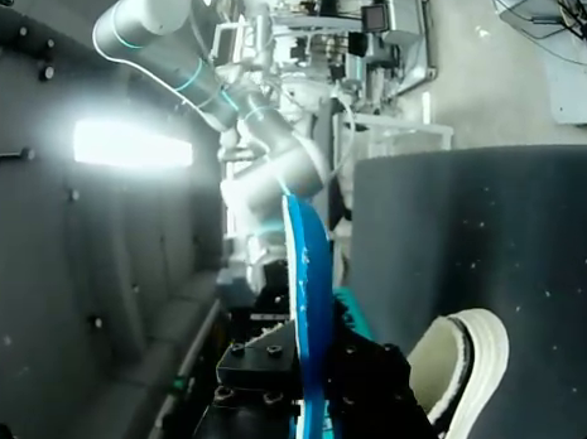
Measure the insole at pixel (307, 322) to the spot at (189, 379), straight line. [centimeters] They're about 392.0 centimeters apart.
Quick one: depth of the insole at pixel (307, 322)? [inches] The insole at pixel (307, 322) sits about 3.3 inches away.
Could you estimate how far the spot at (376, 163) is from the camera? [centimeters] Maybe 54.6 centimeters.
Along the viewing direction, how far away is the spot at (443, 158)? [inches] Estimated at 10.8 inches.
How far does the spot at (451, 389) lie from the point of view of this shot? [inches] The camera is 5.8 inches from the spot at (451, 389).
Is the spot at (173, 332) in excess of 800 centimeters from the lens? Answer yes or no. no
